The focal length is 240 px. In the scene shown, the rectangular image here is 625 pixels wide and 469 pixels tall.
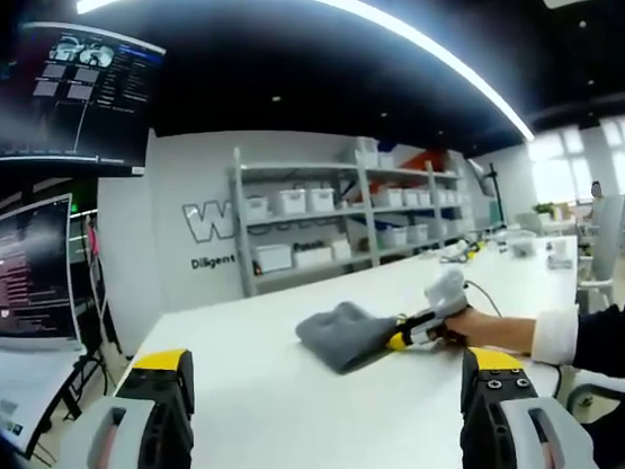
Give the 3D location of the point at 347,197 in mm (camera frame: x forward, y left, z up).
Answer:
(3454, -507, 538)

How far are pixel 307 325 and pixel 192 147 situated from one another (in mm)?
2906

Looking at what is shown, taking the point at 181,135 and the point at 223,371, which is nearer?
the point at 223,371

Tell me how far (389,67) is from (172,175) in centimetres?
284.6

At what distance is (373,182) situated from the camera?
3.700m

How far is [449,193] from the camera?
391.0 cm

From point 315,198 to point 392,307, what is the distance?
1973 mm

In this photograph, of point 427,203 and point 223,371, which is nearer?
point 223,371

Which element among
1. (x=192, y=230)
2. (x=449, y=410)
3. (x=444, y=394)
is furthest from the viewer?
(x=192, y=230)

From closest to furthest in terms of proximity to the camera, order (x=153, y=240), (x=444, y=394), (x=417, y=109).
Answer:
1. (x=444, y=394)
2. (x=153, y=240)
3. (x=417, y=109)

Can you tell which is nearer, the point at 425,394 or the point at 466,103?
the point at 425,394

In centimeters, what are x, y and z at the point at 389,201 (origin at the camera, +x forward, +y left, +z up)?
(313.9, -104.2, 46.3)

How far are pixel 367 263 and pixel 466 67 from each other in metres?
2.953

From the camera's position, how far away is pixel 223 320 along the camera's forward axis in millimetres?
784

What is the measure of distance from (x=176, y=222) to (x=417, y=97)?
141.35 inches

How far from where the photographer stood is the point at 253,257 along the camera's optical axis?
8.570ft

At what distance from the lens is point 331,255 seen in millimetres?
2942

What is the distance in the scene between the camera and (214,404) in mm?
295

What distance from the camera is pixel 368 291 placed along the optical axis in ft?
3.035

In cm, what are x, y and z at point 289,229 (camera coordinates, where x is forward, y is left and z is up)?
(307.2, 29.0, 6.6)

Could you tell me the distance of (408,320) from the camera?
1.404 ft

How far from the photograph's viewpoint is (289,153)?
3.218m

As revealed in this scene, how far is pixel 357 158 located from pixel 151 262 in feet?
8.795
